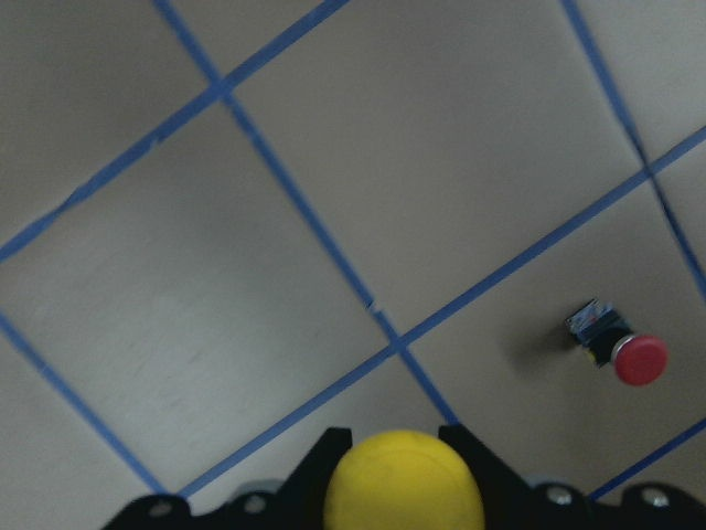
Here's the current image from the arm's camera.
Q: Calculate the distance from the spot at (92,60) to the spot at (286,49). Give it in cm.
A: roughly 13.4 cm
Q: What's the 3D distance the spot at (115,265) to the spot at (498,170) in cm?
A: That's roughly 30.1 cm.
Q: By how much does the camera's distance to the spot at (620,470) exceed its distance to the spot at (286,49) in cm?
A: Estimated 10.9 cm.
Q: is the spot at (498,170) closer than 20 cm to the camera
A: no
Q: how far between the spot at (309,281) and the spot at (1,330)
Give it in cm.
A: That's roughly 24.1 cm.
